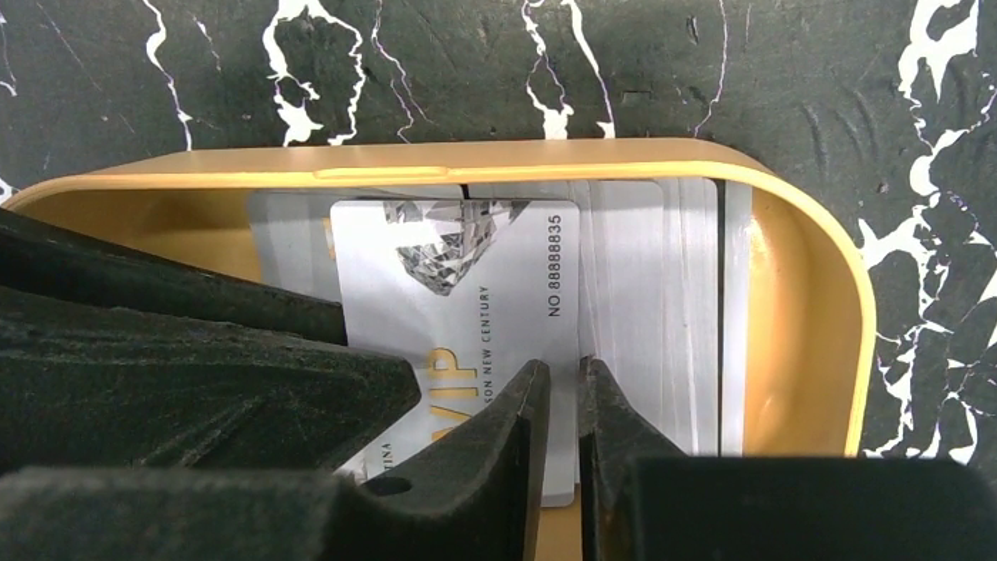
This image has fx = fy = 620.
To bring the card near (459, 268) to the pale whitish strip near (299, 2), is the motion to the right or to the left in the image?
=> left
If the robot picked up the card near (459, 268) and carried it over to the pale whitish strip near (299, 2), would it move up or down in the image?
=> up
